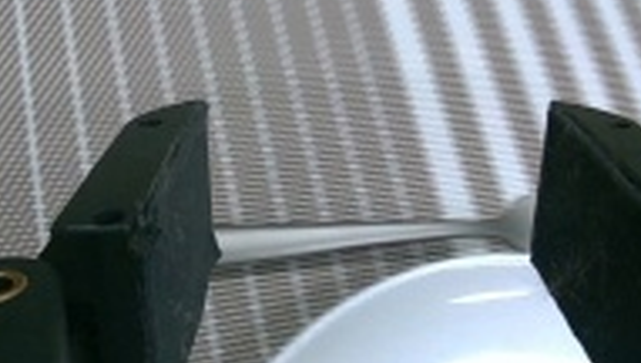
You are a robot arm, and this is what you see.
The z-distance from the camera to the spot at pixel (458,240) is 8.8 inches.
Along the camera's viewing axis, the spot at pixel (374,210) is 8.7 inches out.
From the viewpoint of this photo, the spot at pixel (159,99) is 8.6 inches away.
